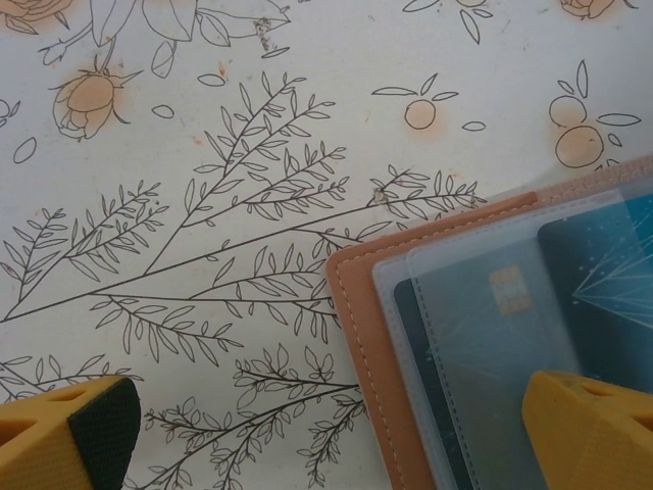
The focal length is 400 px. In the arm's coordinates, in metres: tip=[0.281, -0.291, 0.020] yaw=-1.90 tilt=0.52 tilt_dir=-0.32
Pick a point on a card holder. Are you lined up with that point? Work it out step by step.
Card holder: at (359, 306)
Where the gripper would land: (330, 381)
Gap right in the image ≈ 0.008 m
Gap up in the image ≈ 0.020 m
Image right, in the arm's axes = (cos(yaw), sin(yaw)) = (cos(-1.90), sin(-1.90)) = (-0.323, -0.946)
Image up, in the arm's axes = (-sin(yaw), cos(yaw)) = (0.946, -0.323)
Move = gap right × image right + gap up × image up = 0.008 × (-0.323, -0.946) + 0.020 × (0.946, -0.323) = (0.016, -0.014) m
New position = tip + move = (0.281, -0.291) + (0.016, -0.014) = (0.297, -0.305) m
Length of the move = √(0.016² + (-0.014)²) = 0.021 m
Lined up (within 0.02 m)? 0.021 ≥ 0.02, so no
